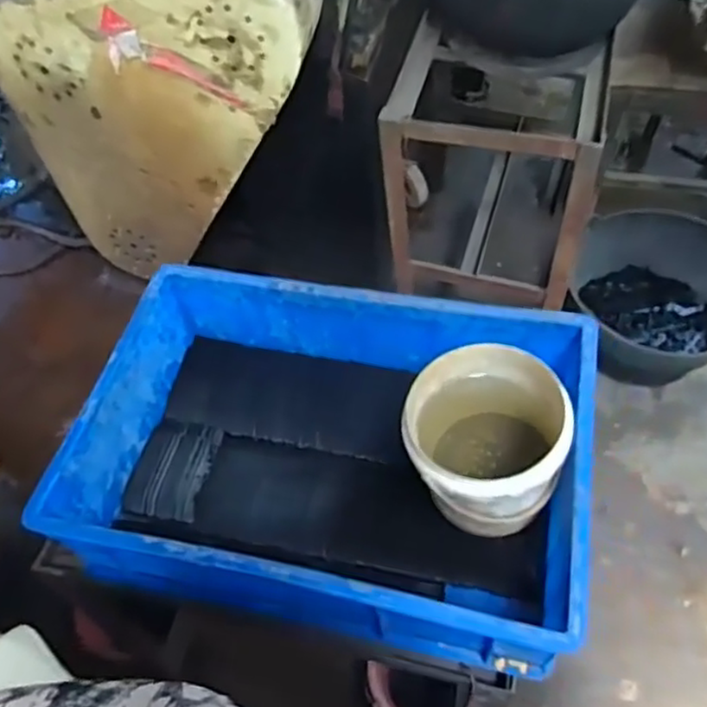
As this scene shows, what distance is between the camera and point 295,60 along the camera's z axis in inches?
40.21

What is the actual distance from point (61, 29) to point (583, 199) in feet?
3.02

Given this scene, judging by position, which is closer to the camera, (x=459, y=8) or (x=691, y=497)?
(x=459, y=8)

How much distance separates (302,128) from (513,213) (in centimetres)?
87.3

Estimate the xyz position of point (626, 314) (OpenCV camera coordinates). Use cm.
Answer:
(63.9, -9.2, 158.7)

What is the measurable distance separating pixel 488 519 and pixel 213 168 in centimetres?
87.5

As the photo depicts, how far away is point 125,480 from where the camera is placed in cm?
78.5

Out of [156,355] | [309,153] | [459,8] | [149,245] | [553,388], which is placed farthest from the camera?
[149,245]

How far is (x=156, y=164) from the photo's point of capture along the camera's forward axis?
51.73 inches

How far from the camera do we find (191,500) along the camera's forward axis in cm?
78.3

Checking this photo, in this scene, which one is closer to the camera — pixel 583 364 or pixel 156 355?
pixel 583 364

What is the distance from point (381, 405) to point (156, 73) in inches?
26.73

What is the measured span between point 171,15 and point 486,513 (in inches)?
33.41

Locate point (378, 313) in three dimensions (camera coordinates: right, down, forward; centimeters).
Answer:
(3.0, -4.7, 78.7)

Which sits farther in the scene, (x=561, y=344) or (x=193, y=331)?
(x=193, y=331)

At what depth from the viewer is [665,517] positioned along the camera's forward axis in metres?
1.42

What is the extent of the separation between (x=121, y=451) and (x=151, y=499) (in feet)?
0.22

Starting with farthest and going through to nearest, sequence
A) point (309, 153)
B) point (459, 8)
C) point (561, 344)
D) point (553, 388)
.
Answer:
1. point (309, 153)
2. point (459, 8)
3. point (561, 344)
4. point (553, 388)

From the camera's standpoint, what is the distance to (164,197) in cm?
139.0

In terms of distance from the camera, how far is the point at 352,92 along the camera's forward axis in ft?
3.94

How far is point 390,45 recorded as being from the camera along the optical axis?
4.094 ft

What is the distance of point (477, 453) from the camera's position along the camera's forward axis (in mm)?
767

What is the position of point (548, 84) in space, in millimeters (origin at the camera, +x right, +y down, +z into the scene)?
(596, -823, 2071)
